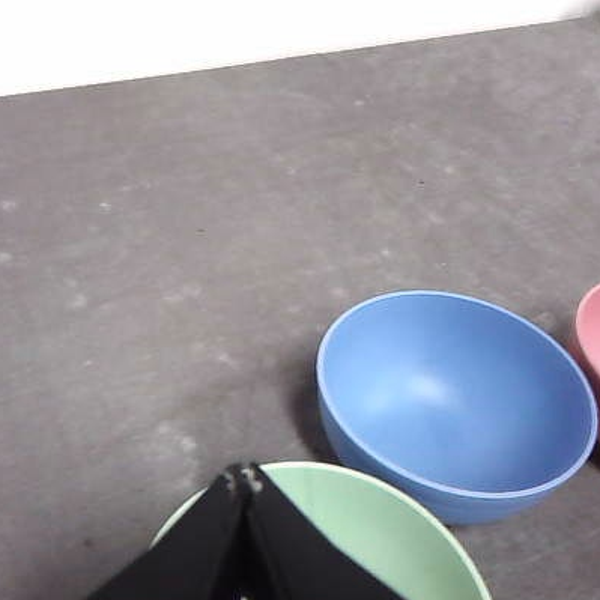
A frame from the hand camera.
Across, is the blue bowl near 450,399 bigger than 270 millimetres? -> no
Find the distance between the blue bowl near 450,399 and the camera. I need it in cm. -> about 44.2 centimetres
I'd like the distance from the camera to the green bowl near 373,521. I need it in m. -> about 0.328 metres
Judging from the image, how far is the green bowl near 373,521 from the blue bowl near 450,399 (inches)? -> about 5.6 inches
